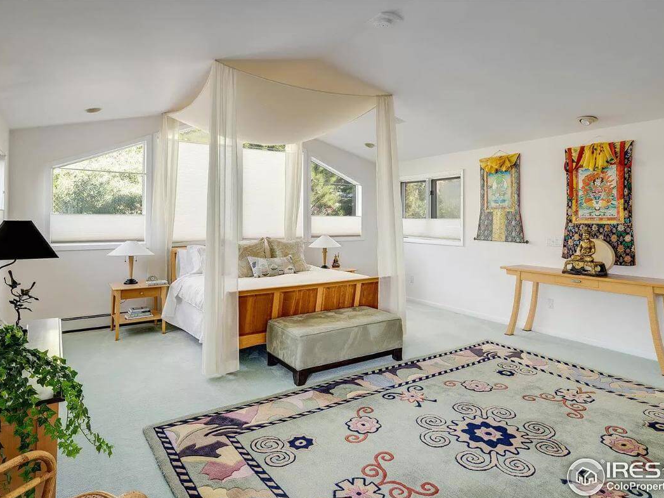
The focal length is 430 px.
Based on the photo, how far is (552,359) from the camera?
4084 mm

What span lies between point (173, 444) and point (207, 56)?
8.79 feet

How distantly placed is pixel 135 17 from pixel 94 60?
2.45 feet

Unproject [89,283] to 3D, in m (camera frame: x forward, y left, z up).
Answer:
(4.99, 2.84, -0.40)

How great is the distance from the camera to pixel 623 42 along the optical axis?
2.82 m

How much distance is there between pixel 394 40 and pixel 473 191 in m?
3.17

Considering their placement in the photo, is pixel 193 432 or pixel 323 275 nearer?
pixel 193 432

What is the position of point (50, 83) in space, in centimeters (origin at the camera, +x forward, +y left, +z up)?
(318, 209, 123)

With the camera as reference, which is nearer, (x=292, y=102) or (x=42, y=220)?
(x=292, y=102)

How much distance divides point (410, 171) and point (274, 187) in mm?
2236

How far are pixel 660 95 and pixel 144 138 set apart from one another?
5301 mm

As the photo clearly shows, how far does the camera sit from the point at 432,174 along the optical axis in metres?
6.49

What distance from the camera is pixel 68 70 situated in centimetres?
296

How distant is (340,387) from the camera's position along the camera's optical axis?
3372 mm

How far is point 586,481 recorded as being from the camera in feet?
7.18

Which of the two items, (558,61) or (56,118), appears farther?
(56,118)

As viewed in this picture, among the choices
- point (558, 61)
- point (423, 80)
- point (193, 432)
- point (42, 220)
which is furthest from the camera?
point (42, 220)

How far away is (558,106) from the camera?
4.02 m

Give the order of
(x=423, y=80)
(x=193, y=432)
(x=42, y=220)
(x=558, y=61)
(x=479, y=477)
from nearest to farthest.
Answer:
(x=479, y=477)
(x=193, y=432)
(x=558, y=61)
(x=423, y=80)
(x=42, y=220)

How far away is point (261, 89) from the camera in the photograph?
371 centimetres

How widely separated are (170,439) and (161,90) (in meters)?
3.04

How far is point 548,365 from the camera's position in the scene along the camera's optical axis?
3.93 m

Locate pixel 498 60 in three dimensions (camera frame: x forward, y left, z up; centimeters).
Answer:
(329, -128, 145)
